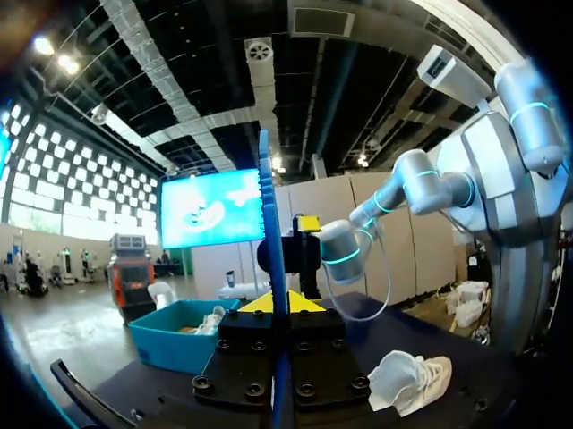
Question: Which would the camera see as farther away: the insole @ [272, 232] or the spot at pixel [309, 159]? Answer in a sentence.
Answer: The spot at pixel [309, 159], it's more distant.

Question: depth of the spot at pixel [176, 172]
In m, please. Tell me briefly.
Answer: 7.25 metres from the camera.

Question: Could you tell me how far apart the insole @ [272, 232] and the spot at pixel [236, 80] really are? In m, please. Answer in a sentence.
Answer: It's about 5.18 metres.

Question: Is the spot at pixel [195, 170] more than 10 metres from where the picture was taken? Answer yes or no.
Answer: No.

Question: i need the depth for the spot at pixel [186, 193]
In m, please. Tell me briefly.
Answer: Close to 1.54 metres.

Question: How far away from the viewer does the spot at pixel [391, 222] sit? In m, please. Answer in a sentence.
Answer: It's 2.18 metres away.

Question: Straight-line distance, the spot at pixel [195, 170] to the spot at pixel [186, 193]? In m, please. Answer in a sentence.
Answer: It's about 6.87 metres.

